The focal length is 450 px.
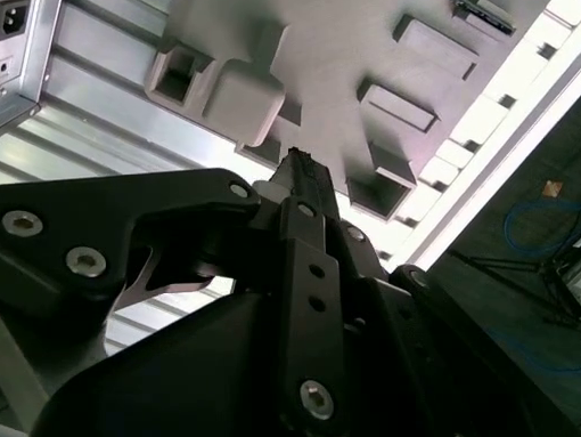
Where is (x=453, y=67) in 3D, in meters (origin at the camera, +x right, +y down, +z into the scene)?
(0.109, -0.101, 0.304)

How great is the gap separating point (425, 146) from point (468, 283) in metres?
1.22

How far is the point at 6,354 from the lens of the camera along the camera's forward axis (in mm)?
71

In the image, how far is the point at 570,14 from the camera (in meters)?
0.30

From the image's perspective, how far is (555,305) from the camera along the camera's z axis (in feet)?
3.88

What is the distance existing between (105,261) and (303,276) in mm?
38

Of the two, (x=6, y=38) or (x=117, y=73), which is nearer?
(x=6, y=38)

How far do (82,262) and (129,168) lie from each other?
1.028 ft

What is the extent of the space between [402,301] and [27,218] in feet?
0.26

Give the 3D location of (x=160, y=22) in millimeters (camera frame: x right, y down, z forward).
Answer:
(-91, -137, 306)

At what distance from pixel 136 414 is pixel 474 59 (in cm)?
30.6

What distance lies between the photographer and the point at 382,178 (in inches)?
14.11

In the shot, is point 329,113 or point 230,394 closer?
point 230,394

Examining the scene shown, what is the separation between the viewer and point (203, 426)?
0.204 ft

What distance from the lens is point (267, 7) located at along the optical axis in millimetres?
294

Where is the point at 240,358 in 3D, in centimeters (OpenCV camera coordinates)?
(-0.8, 2.3, 7.6)

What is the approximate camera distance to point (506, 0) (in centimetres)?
28.8

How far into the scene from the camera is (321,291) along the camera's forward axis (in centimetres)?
9.2

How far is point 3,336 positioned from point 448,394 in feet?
0.25

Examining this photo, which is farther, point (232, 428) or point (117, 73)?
point (117, 73)

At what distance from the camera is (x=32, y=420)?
68mm

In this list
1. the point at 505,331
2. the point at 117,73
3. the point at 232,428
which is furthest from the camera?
the point at 505,331

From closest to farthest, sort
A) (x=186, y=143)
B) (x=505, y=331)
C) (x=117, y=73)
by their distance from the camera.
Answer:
1. (x=117, y=73)
2. (x=186, y=143)
3. (x=505, y=331)
